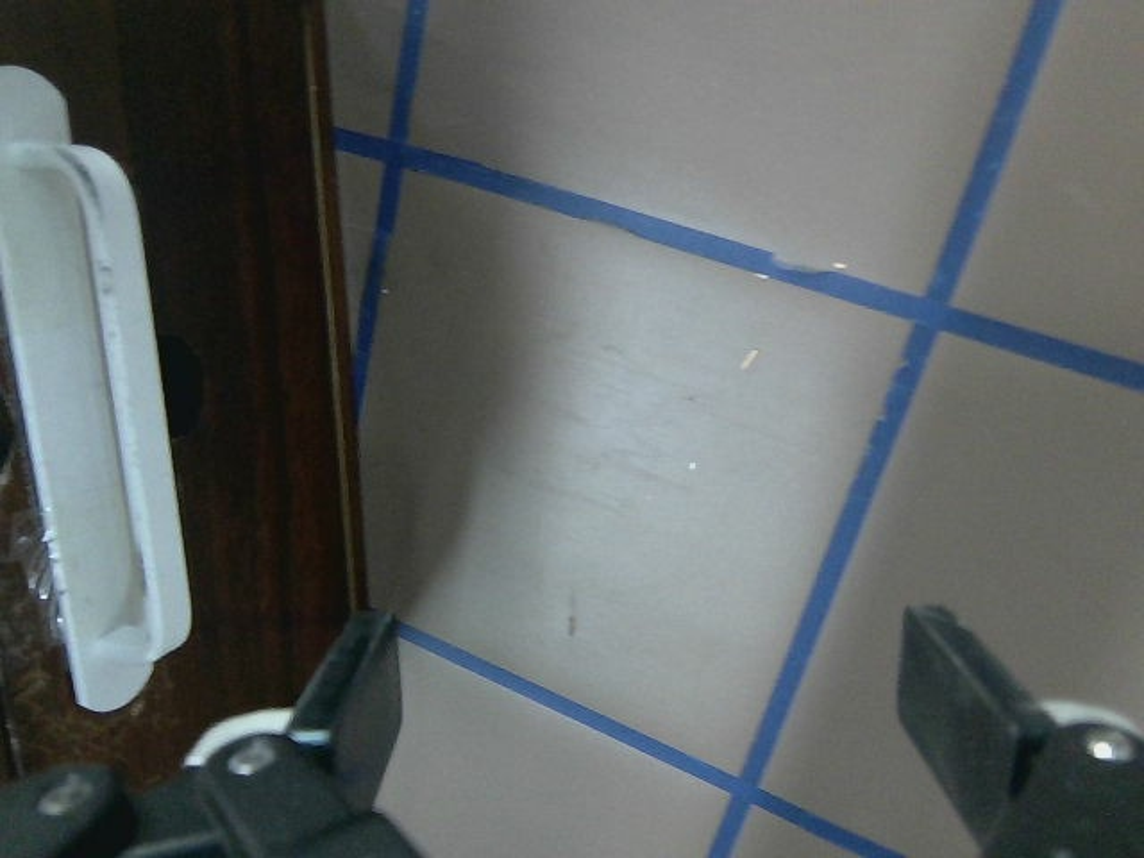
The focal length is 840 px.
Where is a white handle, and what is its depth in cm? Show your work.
Pixel: (74, 272)
Edges: (20, 394), (158, 374)
Apparent span = sqrt((158 - 20)**2 + (394 - 374)**2) = 139 px
Physical span ~ 3.9 cm
Distance from the camera = focal length * physical span / apparent span = 840 * 3.9 / 139 = 23.6 cm
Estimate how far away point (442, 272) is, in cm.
38.3
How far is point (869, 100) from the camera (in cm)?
31.0
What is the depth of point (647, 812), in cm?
41.7
